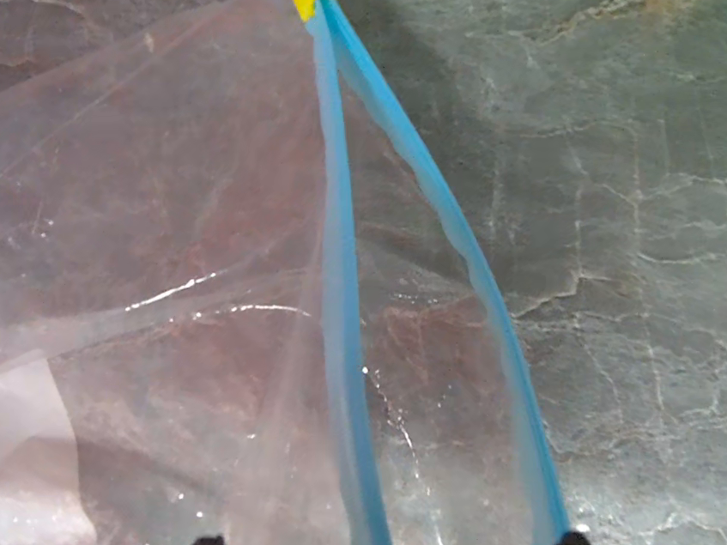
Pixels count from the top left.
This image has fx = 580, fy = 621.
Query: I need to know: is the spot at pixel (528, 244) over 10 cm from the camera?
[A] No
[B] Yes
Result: B
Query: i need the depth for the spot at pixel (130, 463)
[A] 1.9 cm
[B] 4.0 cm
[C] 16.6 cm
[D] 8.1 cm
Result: C
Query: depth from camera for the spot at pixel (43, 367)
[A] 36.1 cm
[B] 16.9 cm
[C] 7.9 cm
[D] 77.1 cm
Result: B
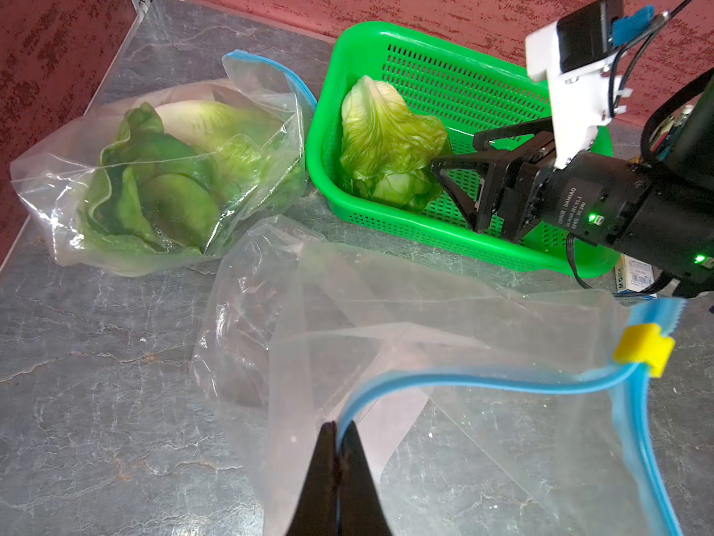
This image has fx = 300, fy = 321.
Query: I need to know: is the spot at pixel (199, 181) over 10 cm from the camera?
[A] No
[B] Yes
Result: B
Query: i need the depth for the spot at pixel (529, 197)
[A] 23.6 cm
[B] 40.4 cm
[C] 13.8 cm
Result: A
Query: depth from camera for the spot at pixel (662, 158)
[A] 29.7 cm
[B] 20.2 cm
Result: B
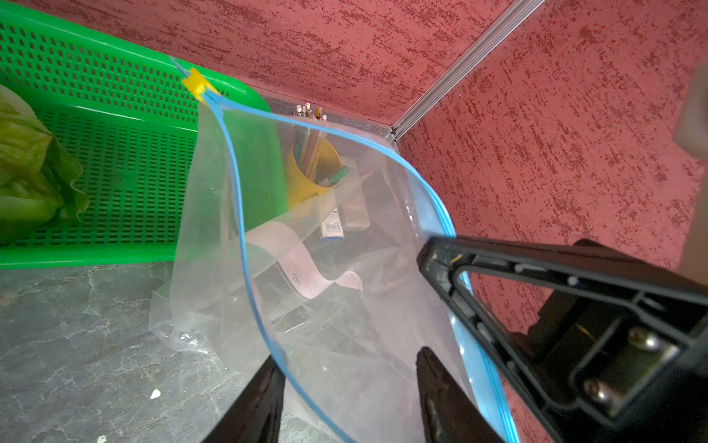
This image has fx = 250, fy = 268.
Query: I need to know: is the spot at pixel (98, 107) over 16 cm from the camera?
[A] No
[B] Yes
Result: B
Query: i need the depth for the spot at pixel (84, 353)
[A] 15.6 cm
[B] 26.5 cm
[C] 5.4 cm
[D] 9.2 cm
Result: B
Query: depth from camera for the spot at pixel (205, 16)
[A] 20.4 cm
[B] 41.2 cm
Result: B
